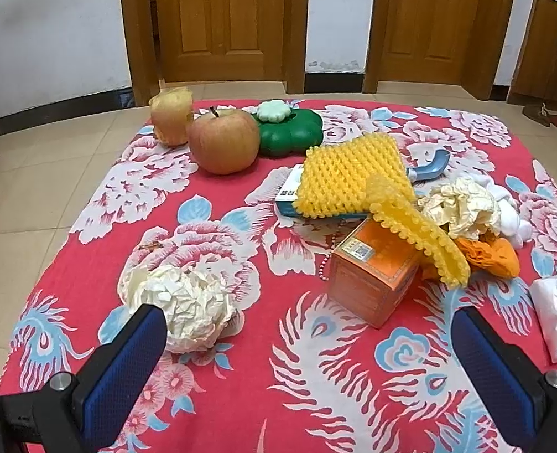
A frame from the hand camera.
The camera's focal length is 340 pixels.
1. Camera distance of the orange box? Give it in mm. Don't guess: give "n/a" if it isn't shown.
186 mm
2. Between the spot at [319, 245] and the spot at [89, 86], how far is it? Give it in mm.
1962 mm
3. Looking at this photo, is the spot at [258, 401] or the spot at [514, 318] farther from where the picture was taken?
the spot at [514, 318]
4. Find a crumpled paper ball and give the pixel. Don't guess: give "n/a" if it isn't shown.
[188, 297]
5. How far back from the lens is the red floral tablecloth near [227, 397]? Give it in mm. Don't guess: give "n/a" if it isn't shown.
180 mm
